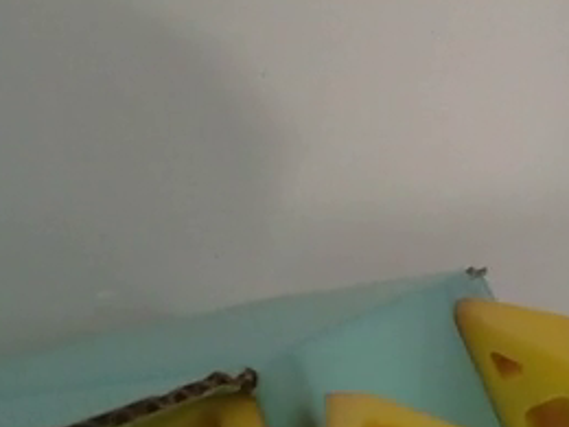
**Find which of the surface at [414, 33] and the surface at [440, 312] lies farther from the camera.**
surface at [414, 33]

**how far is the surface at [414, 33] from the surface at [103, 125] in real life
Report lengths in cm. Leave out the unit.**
20.0

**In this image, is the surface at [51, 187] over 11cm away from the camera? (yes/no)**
Yes

